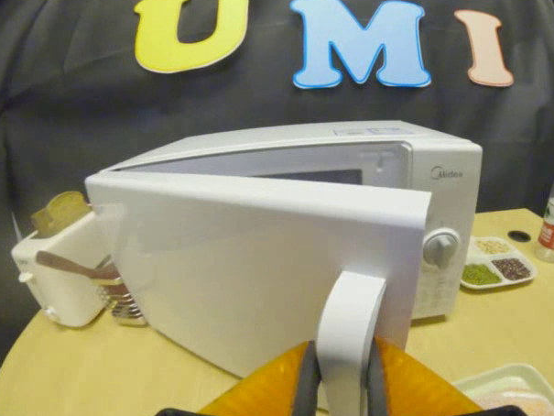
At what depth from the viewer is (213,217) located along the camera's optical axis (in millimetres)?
167

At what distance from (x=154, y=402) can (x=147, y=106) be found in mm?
694

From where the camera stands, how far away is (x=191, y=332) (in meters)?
0.281

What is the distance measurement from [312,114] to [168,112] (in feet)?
1.186

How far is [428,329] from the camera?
33.8cm

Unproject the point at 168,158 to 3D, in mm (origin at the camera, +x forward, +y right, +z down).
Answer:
(300, -119, -61)

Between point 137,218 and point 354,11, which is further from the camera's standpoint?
point 354,11

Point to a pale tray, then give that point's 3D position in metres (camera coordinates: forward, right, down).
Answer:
(526, 401), at (0.160, 0.254, 0.247)

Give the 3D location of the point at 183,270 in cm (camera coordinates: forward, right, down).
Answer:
(21.8, -7.5, 5.4)

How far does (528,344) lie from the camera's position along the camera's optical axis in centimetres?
24.5

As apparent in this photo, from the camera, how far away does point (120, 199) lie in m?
0.233

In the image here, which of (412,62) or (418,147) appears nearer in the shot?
(418,147)

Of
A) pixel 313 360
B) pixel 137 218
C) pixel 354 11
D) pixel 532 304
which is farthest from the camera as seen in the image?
pixel 354 11

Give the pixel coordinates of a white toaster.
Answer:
[63, 279]

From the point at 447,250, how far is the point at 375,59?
60.8cm

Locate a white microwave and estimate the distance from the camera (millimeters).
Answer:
(434, 158), 243 millimeters

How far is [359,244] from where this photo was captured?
0.123 m

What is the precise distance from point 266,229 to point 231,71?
648mm

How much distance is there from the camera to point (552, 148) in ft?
2.004

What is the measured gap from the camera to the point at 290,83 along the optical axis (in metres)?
0.665
